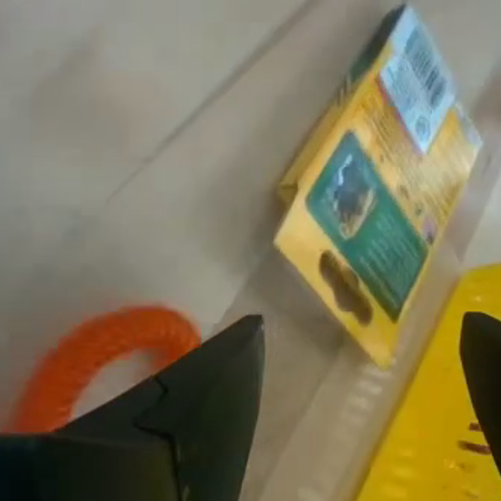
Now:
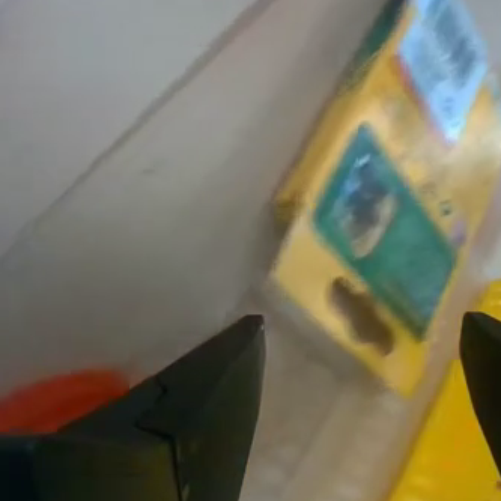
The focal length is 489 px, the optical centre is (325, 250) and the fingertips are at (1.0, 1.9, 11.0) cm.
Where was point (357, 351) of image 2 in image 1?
[340, 317]
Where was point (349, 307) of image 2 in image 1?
[334, 279]
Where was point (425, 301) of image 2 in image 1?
[400, 282]
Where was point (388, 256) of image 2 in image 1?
[369, 241]
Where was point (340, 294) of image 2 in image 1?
[328, 267]
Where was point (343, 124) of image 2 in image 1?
[333, 130]
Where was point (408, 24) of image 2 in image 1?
[389, 56]
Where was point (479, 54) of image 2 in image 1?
[446, 84]
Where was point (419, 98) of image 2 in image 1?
[396, 115]
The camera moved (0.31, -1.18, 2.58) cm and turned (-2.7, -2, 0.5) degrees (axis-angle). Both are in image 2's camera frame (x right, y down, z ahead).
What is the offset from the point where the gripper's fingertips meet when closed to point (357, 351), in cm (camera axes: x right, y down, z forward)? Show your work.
Match in image 1: (340, 317)
Lens distortion: small
Corrected for the turn = (340, 317) rotated by (2.7, 2, -0.5) degrees = (357, 294)
Disparity in y = 294 - 351 = -57 px
Pixels from centre = 294 - 250 = 44 px
Depth = (focal length * move down - pixels from centre * move ahead) / disparity = (489 * (-1.18) - 44 * 2.58) / (-57) = (-577.02 - 113.52) / (-57) = -690.54 / (-57) = 12.1 cm
Right of the camera = (x - centre x) * depth / focal length = (357 - 325) * 12.1 / 489 = 0.8 cm
Down from the camera = (y - centre y) * depth / focal length = (351 - 250) * 12.1 / 489 = 2.5 cm
Offset = (right, down, depth) - fingertips = (0.8, 2.5, 12.1) - (1.0, 1.9, 11.0) = (-0.2, 0.6, 1.1) cm
Is that point where the fingertips would close? maybe
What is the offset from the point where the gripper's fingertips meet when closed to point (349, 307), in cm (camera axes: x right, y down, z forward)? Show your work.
Match in image 1: (334, 279)
Lens distortion: small
Corrected for the turn = (334, 279) rotated by (2.7, 2, -0.5) degrees = (351, 256)
Disparity in y = 256 - 307 = -51 px
Pixels from centre = 256 - 250 = 6 px
Depth = (focal length * move down - pixels from centre * move ahead) / disparity = (489 * (-1.18) - 6 * 2.58) / (-51) = (-577.02 - 15.48) / (-51) = -592.5 / (-51) = 11.6 cm
Right of the camera = (x - centre x) * depth / focal length = (349 - 325) * 11.6 / 489 = 0.6 cm
Down from the camera = (y - centre y) * depth / focal length = (307 - 250) * 11.6 / 489 = 1.4 cm
Offset = (right, down, depth) - fingertips = (0.6, 1.4, 11.6) - (1.0, 1.9, 11.0) = (-0.4, -0.5, 0.6) cm
Is that point where the fingertips would close? maybe
